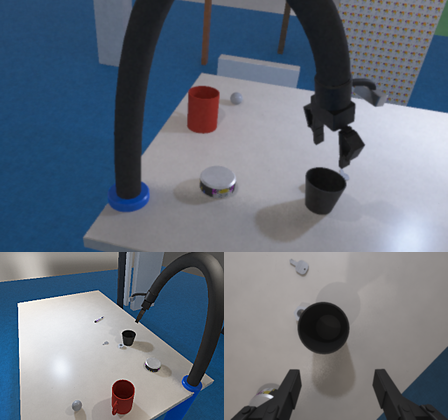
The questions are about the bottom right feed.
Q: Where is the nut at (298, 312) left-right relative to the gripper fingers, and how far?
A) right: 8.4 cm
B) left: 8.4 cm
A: B) left: 8.4 cm
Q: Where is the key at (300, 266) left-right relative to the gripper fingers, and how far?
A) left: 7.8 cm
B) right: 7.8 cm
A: A) left: 7.8 cm
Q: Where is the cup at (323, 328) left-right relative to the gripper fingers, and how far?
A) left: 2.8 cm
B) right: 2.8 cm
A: A) left: 2.8 cm
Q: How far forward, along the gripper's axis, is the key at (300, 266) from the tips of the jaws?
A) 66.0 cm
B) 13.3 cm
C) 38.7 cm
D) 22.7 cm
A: D) 22.7 cm
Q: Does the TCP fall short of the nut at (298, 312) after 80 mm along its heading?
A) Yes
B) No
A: A) Yes
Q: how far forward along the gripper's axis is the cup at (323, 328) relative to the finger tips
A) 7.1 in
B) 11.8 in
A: A) 7.1 in
